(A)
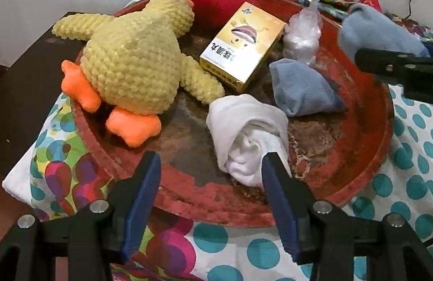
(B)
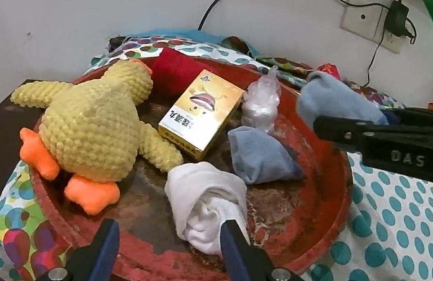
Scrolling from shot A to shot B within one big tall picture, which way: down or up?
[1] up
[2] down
[1]
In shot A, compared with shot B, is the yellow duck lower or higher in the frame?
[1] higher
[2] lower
[1]
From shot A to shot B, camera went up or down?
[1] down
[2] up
[2]
